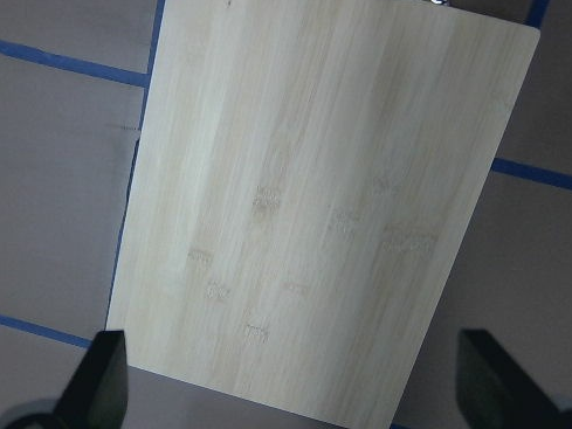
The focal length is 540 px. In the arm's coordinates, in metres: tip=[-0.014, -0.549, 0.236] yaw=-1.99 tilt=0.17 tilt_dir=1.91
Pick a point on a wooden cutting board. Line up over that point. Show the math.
Wooden cutting board: pixel (324, 127)
Where the gripper would land: (305, 156)
Error right in the image ≈ 0.013 m
Error up in the image ≈ 0.021 m
Image right, in the arm's axes = (cos(yaw), sin(yaw)) = (cos(-1.99), sin(-1.99)) = (-0.407, -0.913)
Image up, in the arm's axes = (-sin(yaw), cos(yaw)) = (0.913, -0.407)
Move = error right * image right + error up * image up = 0.013 * (-0.407, -0.913) + 0.021 * (0.913, -0.407) = (0.014, -0.020) m
Goal = tip + move = (-0.014, -0.549) + (0.014, -0.020) = (0.000, -0.569) m
Length of the move = sqrt(0.014^2 + (-0.020)^2) = 0.024 m
Lined up already (within 0.02 m)? 0.024 >= 0.02, so no
